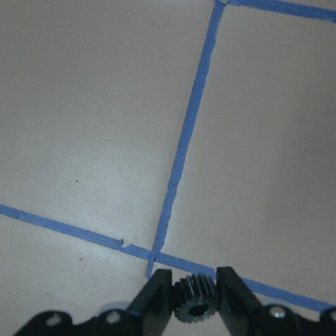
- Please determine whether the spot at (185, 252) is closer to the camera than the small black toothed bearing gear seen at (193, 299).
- no
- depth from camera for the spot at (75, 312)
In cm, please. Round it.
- 32 cm
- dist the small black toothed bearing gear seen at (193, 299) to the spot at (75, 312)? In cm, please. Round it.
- 23 cm
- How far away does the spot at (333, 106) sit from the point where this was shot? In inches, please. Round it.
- 11 in
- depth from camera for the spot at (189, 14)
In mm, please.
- 288 mm
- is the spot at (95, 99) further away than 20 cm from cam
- yes
